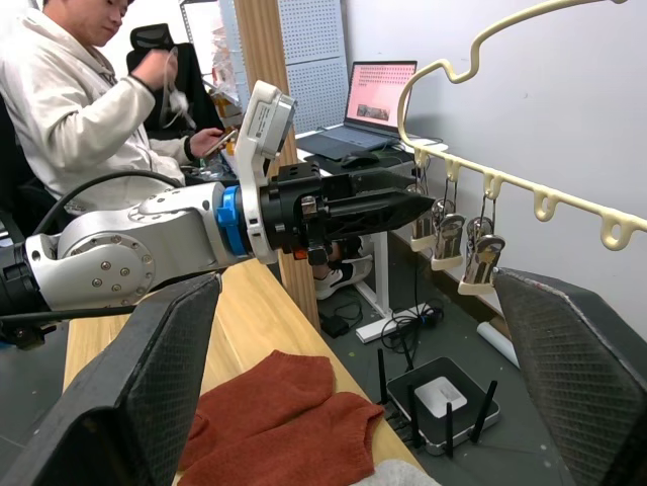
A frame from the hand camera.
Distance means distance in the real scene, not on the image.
The Euclidean distance from point (578, 351) to point (481, 242) measures 0.16m.
The Euclidean distance from point (171, 217) to point (452, 379) measures 1.05m.
The Euclidean distance from point (563, 420) to point (183, 277) measures 0.25m.
The depth of point (171, 217) is 0.26m.
The scene depth at point (452, 379) is 1.10m.
Point (563, 420) is at a depth of 0.08m.
